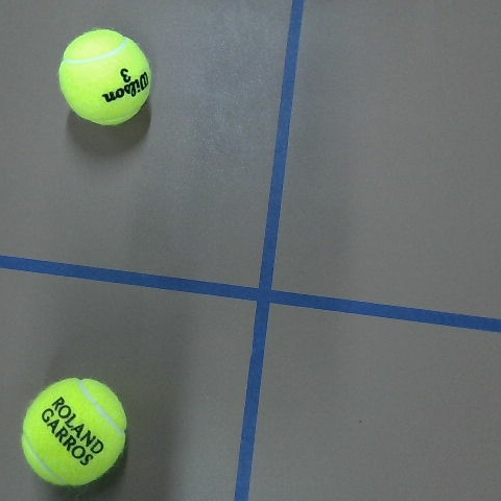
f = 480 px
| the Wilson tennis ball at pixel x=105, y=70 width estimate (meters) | 0.07 |
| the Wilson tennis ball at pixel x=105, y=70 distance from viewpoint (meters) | 0.34 |
